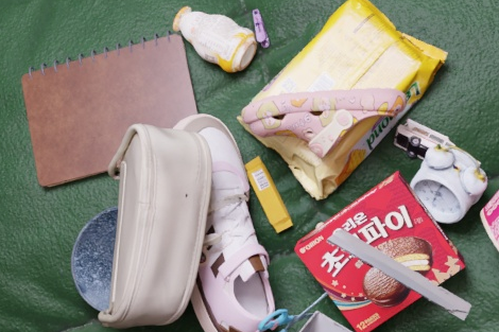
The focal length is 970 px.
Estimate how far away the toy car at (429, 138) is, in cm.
121.7
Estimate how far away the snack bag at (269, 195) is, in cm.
124.1
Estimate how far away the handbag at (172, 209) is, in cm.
113.3
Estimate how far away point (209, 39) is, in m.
1.241
